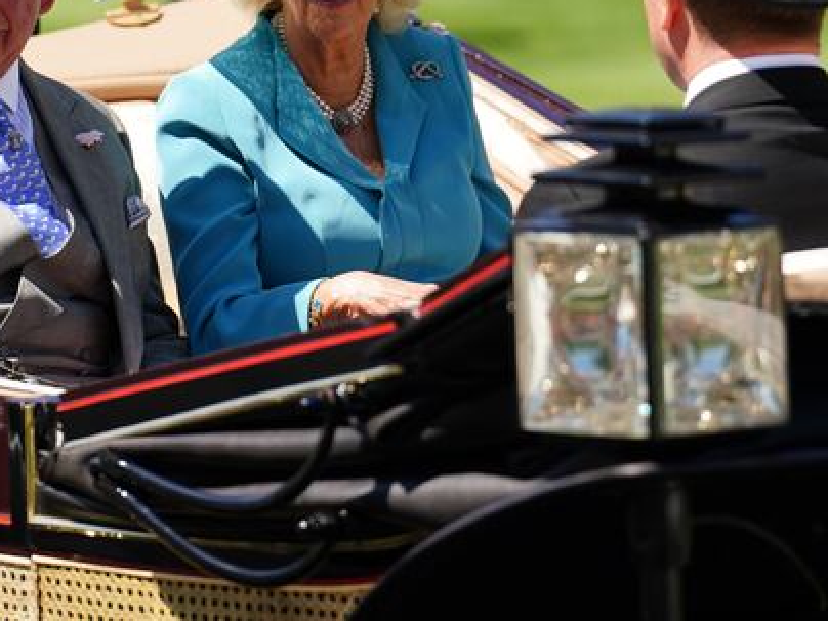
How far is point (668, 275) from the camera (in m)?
4.656
